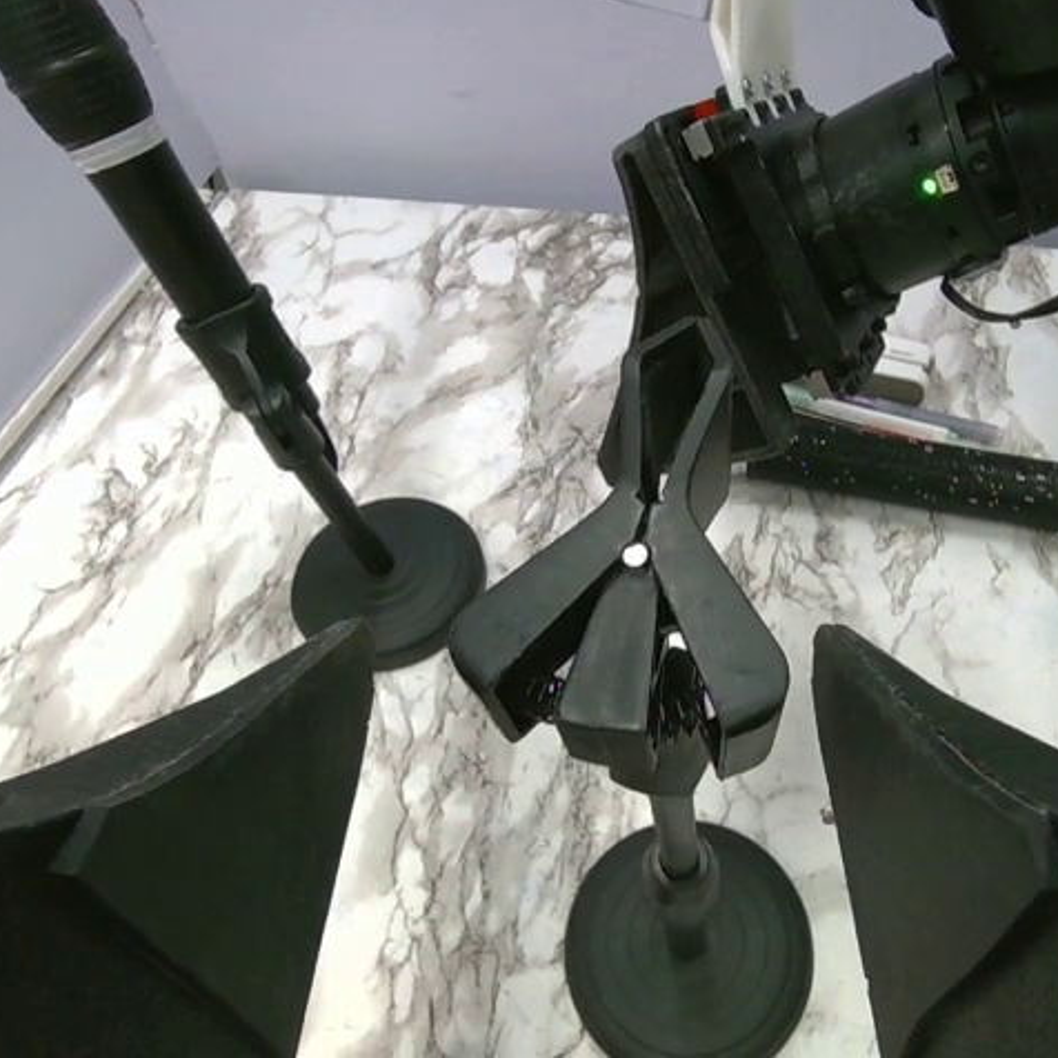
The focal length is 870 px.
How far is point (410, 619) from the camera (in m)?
0.481
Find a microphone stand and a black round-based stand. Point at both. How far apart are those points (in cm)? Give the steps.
Microphone stand: pixel (394, 563), depth ~ 49.9 cm
Black round-based stand: pixel (730, 1001), depth ~ 36.5 cm
Difference across the image ~ 25.3 cm
Depth difference = 49.9 - 36.5 = 13.4 cm
Distance = sqrt(difference across the image**2 + depth difference**2) = sqrt(25.3**2 + 13.4**2) = 28.6 cm
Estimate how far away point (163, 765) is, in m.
0.086
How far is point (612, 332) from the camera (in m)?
0.625
